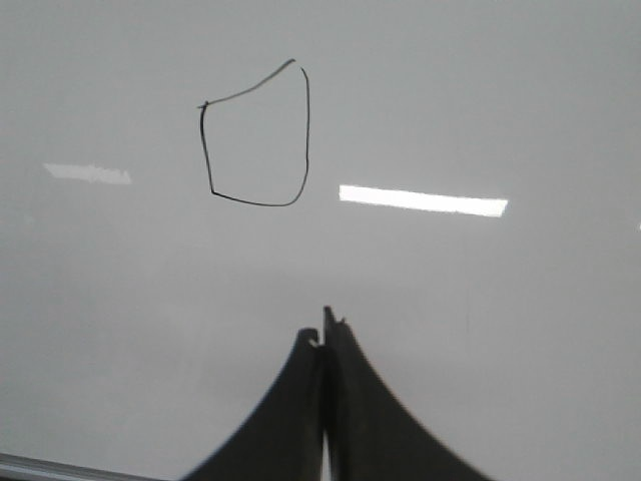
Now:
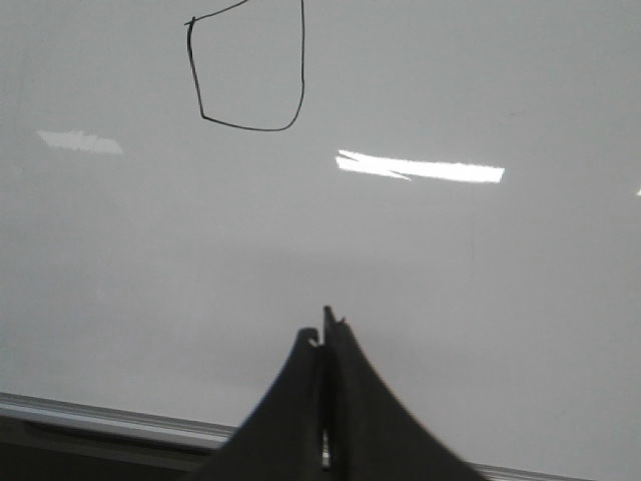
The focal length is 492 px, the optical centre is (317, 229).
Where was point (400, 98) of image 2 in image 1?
[398, 177]
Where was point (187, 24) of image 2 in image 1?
[200, 107]
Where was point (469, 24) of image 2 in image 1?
[462, 109]
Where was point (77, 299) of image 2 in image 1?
[90, 366]
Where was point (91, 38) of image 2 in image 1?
[110, 119]
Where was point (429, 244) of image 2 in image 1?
[427, 317]
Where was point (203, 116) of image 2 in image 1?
[213, 192]
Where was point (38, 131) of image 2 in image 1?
[58, 205]
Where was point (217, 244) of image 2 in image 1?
[225, 314]
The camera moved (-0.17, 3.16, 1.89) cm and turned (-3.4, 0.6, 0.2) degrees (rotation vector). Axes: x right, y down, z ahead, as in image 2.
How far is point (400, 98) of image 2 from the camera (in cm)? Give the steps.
Match in image 1: (398, 177)
Lens distortion: small
With the camera's turn undone = (398, 177) rotated by (3.4, -0.6, -0.2) degrees = (393, 147)
Shift in y = 147 - 98 = 49 px
Pixels from centre = 147 - 229 = -82 px
Depth = (focal length * move down - pixels from centre * move ahead) / shift = (492 * 3.16 - (-82) * 1.89) / 49 = (1554.72 - (-154.98)) / 49 = 1709.7 / 49 = 34.9 cm
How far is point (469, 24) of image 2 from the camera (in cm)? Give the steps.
Match in image 1: (462, 109)
Lens distortion: small
With the camera's turn undone = (462, 109) rotated by (3.4, -0.6, -0.2) degrees = (458, 77)
Shift in y = 77 - 24 = 53 px
Pixels from centre = 77 - 229 = -152 px
Depth = (focal length * move down - pixels from centre * move ahead) / shift = (492 * 3.16 - (-152) * 1.89) / 53 = (1554.72 - (-287.28)) / 53 = 1842 / 53 = 34.8 cm
